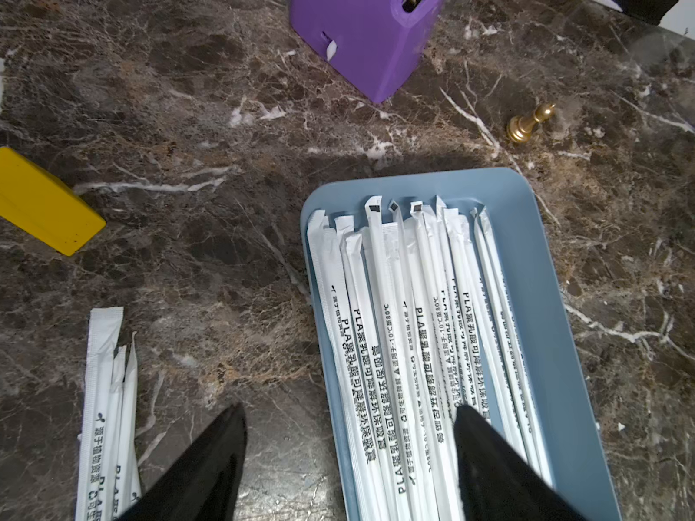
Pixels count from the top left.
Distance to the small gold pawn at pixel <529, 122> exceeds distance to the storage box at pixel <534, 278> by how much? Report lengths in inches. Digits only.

1.4

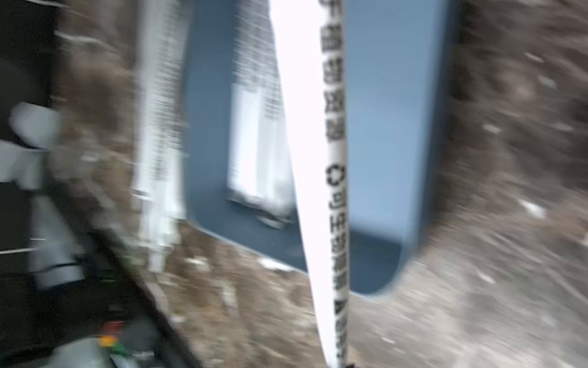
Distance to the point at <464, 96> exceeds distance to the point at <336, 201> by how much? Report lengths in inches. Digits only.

4.3

